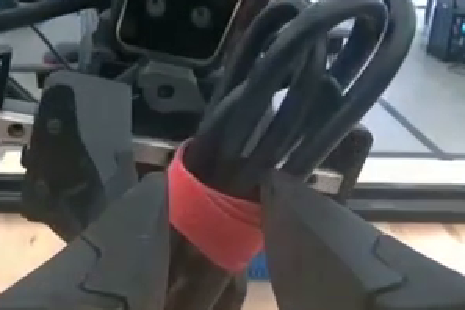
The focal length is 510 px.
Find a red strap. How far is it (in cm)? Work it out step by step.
Pixel: (221, 223)
Opposite edges: (187, 239), (223, 193)
Apparent size = sqrt((223 - 187)**2 + (239 - 193)**2) = 58 px
Actual size ~ 1.3 cm
Depth = focal length * actual size / apparent size = 510 * 1.3 / 58 = 11.4 cm
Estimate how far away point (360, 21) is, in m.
0.104
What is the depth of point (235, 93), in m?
0.110
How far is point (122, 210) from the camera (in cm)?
8.2
